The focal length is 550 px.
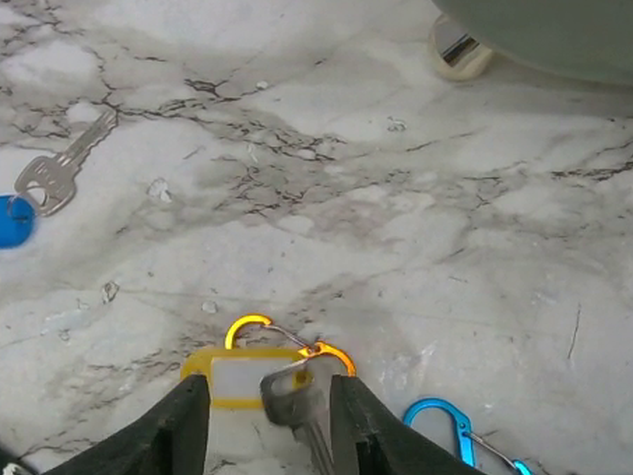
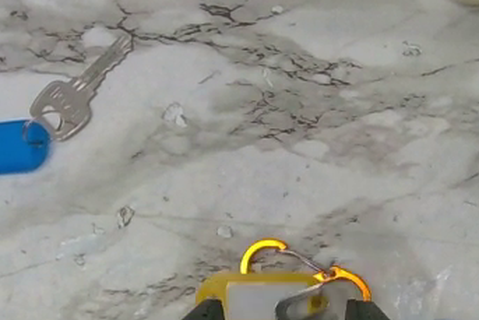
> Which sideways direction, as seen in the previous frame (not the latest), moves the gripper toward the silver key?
left
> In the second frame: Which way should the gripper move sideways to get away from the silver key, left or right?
right
